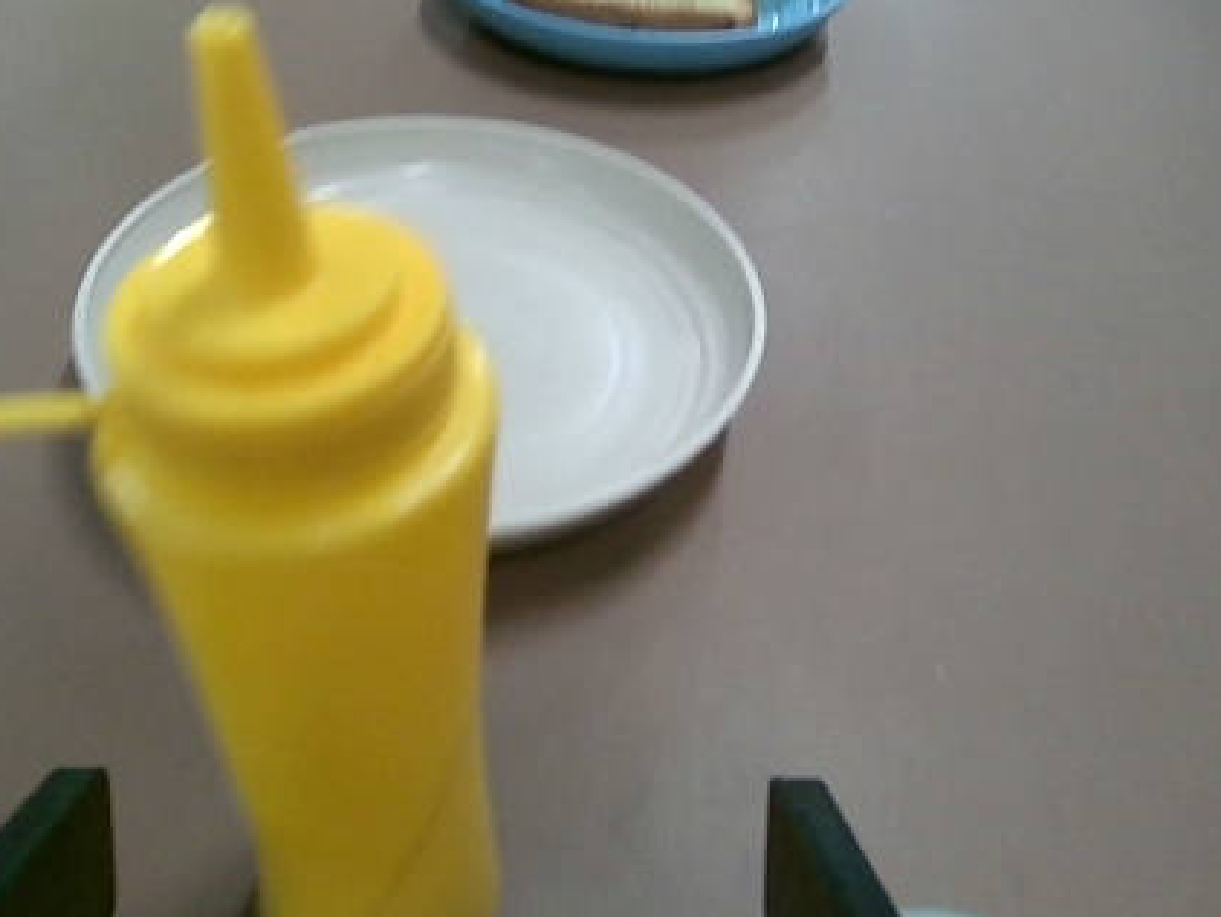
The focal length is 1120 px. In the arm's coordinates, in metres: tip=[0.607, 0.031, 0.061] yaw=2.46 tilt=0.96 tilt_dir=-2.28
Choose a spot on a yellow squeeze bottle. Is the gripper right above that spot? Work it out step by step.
Yellow squeeze bottle: pixel (293, 444)
Going straight down, the gripper lands at: (448, 800)
Offset right in the picture ~ -0.014 m
Offset up in the picture ~ -0.002 m
Picture right, in the arm's axes = (cos(yaw), sin(yaw)) = (cos(2.46), sin(2.46)) = (-0.777, 0.630)
Picture up, in the arm's axes = (-sin(yaw), cos(yaw)) = (-0.630, -0.777)
Move = offset right * picture right + offset up * picture up = -0.014 * (-0.777, 0.630) + (-0.002) * (-0.630, -0.777) = (0.012, -0.007) m
Goal = tip + move = (0.607, 0.031) + (0.012, -0.007) = (0.619, 0.024) m
Length of the move = sqrt(0.012**2 + (-0.007)**2) = 0.014 m
Lined up (within 0.02 m)? 0.014 < 0.02, so yes
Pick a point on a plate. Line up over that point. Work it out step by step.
Plate: pixel (609, 287)
Going straight down, the gripper lands at: (448, 800)
Offset right in the picture ~ 0.044 m
Offset up in the picture ~ 0.211 m
Picture right, in the arm's axes = (cos(yaw), sin(yaw)) = (cos(2.46), sin(2.46)) = (-0.777, 0.630)
Picture up, in the arm's axes = (-sin(yaw), cos(yaw)) = (-0.630, -0.777)
Move = offset right * picture right + offset up * picture up = 0.044 * (-0.777, 0.630) + 0.211 * (-0.630, -0.777) = (-0.167, -0.136) m
Goal = tip + move = (0.607, 0.031) + (-0.167, -0.136) = (0.440, -0.105) m
Length of the move = sqrt((-0.167)**2 + (-0.136)**2) = 0.215 m
Already lined up (within 0.02 m)? 0.215 >= 0.02, so no
